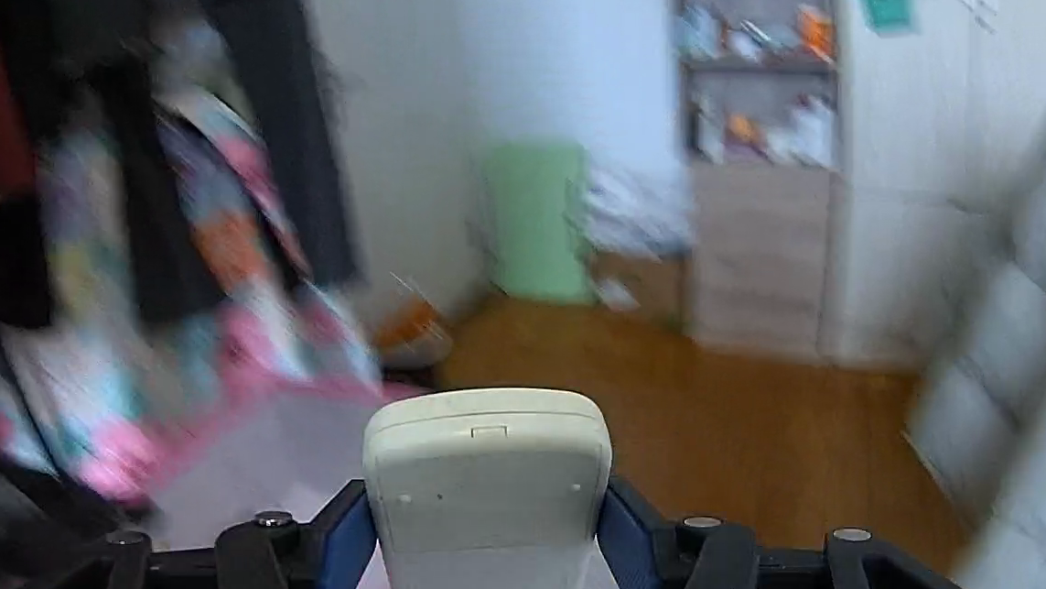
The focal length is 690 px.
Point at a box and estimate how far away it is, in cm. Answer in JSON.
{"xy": [647, 289], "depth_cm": 231.8}
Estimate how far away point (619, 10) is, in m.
2.070
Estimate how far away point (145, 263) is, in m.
1.008
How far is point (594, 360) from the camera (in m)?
2.217
